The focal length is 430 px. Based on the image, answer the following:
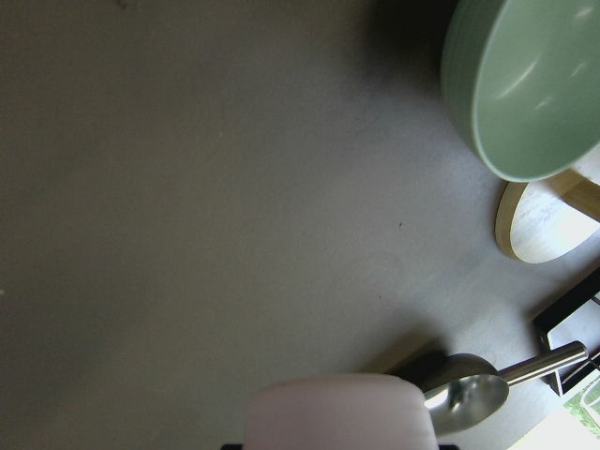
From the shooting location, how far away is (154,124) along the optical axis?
0.199 meters

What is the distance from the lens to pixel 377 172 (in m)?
0.270

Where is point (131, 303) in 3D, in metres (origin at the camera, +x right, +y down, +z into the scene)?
(-0.093, 0.044, 0.238)

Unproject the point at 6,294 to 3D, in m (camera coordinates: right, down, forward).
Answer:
(-0.141, 0.034, 0.207)

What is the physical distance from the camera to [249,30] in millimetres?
198

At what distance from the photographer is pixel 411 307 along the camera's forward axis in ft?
1.155

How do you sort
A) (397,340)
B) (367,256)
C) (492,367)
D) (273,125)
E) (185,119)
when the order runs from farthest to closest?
1. (492,367)
2. (397,340)
3. (367,256)
4. (273,125)
5. (185,119)

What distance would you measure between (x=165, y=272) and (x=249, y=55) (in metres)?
0.122

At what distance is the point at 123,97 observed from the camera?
7.43 inches

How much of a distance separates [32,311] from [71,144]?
9.0cm

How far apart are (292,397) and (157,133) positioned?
13.3 centimetres

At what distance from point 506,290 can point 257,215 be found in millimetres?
275

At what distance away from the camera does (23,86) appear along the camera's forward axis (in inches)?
6.75

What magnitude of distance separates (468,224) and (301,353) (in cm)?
16.1

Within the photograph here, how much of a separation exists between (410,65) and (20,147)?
7.78 inches

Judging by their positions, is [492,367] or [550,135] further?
[492,367]

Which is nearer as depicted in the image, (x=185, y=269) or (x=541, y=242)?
(x=185, y=269)

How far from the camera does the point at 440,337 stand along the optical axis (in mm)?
391

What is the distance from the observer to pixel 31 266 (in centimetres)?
20.6

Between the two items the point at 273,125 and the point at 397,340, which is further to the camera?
the point at 397,340

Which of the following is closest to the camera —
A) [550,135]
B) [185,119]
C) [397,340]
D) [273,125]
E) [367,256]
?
[185,119]

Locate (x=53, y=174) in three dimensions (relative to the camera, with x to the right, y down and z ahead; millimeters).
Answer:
(-109, -22, 191)

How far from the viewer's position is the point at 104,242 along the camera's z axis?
0.216 meters
